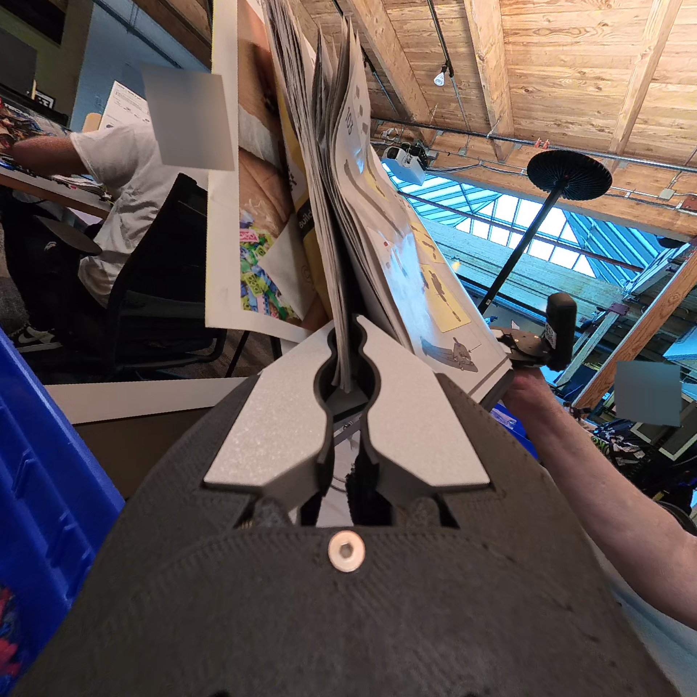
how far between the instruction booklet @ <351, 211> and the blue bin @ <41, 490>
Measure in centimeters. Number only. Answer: 20.6
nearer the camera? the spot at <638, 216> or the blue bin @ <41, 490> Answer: blue bin @ <41, 490>
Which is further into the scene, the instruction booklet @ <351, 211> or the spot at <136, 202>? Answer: spot at <136, 202>
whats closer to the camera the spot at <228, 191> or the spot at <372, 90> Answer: spot at <228, 191>
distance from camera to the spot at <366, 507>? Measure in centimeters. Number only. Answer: 31.0
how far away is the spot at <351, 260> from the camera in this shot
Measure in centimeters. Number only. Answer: 13.6
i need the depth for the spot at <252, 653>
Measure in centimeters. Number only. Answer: 3.9
